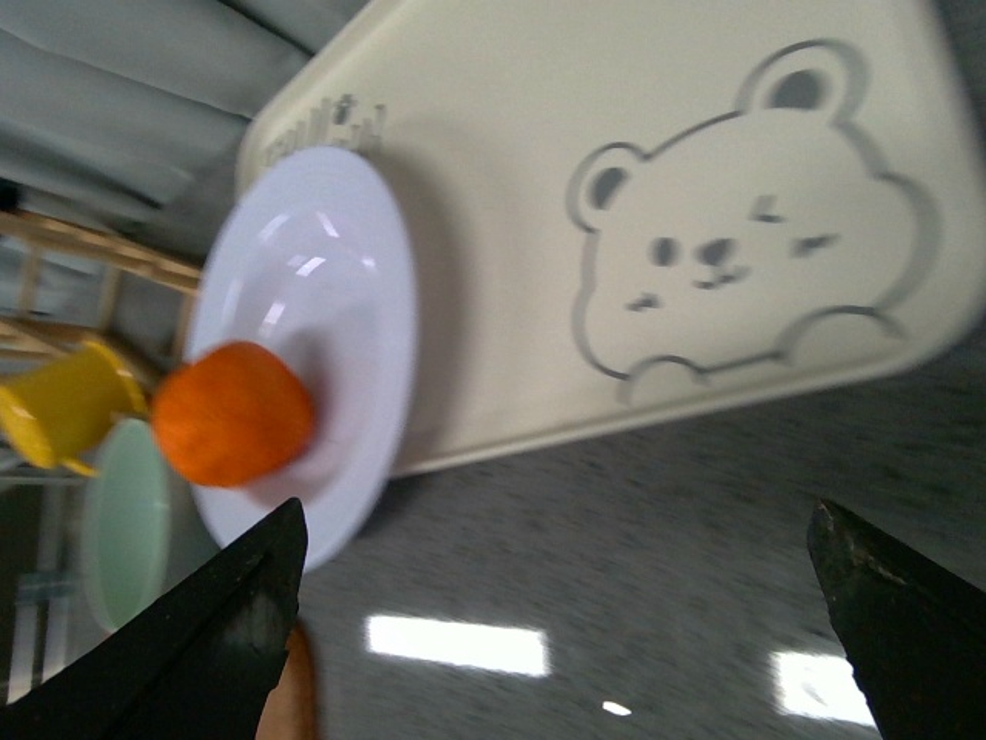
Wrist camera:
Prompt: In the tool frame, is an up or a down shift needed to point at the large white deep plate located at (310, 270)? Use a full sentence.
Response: In the gripper's own frame, pointing straight at the large white deep plate located at (310, 270) requires the gripper to move down.

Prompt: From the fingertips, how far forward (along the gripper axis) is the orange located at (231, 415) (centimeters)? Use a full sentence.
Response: The orange located at (231, 415) lies ahead of the gripper tips, along the gripper axis, by 16.5 cm.

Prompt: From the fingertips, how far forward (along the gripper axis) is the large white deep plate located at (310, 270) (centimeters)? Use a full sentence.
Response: The large white deep plate located at (310, 270) lies ahead of the gripper tips, along the gripper axis, by 27.0 cm.

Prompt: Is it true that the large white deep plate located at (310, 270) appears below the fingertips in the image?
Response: No.

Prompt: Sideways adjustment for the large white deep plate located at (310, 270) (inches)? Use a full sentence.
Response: Relative to the jaws, the side-to-side position of the large white deep plate located at (310, 270) is 4.6 in to the left.

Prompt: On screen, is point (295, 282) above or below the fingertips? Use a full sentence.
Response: Point (295, 282) appears above the fingertips in the picture.

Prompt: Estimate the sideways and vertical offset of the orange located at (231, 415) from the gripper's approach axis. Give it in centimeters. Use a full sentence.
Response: To line the gripper up with the orange located at (231, 415) in its own frame, it should move 13.2 cm to the left and 9.1 cm down.

